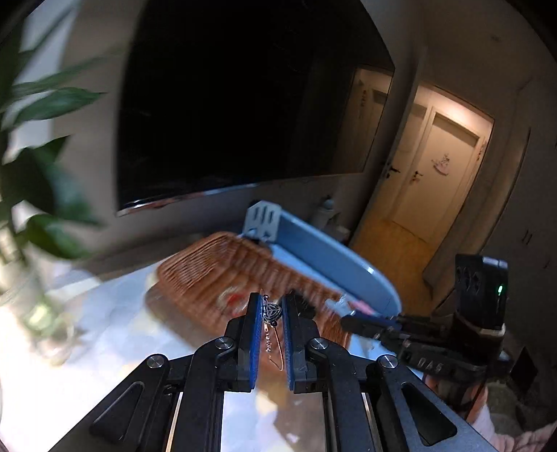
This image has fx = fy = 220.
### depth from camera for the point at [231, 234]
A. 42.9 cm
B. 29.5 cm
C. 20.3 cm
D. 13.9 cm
A

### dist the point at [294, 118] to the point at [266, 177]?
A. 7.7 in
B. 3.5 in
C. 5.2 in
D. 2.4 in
C

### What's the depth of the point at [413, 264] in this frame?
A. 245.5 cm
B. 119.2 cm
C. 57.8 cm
A

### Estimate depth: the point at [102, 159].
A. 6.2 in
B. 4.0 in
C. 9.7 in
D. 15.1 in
C

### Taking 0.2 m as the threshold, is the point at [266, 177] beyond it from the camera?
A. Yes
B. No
A

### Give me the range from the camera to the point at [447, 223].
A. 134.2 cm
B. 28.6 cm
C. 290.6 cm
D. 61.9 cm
C

